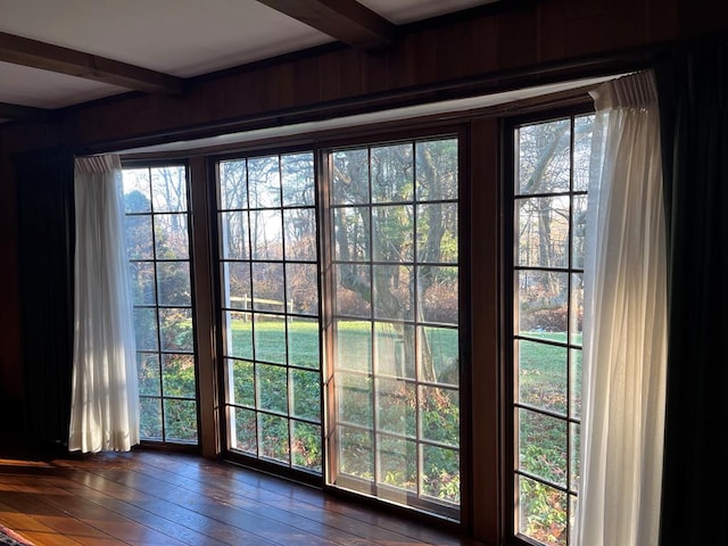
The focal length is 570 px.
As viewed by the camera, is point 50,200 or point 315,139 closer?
point 315,139

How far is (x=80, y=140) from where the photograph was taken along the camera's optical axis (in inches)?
152

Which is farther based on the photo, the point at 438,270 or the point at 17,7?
the point at 438,270

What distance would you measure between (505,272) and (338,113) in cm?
109

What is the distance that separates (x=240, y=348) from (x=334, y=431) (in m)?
0.89

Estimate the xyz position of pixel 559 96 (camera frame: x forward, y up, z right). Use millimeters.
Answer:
(2307, 712, 785)

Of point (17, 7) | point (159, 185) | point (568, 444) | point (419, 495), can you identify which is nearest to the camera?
point (17, 7)

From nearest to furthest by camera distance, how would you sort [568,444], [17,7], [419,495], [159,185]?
[17,7] → [568,444] → [419,495] → [159,185]

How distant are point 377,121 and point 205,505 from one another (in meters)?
2.32

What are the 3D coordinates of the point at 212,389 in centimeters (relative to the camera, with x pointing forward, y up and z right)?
(388, -79, -103)

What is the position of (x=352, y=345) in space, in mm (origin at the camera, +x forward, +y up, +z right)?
(3262, -411, -68)

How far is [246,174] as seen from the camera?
11.8 ft

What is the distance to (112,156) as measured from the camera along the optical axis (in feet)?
12.3

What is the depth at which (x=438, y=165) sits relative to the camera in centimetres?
284

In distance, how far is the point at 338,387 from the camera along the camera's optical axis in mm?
3352

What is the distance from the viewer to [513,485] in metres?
2.75

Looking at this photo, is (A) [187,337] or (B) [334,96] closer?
(B) [334,96]

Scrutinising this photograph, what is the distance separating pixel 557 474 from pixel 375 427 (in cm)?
101

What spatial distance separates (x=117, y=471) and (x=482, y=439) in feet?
7.99

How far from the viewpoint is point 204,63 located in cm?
292

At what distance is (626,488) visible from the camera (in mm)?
2031

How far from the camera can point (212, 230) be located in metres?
3.76

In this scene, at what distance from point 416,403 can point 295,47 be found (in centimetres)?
189
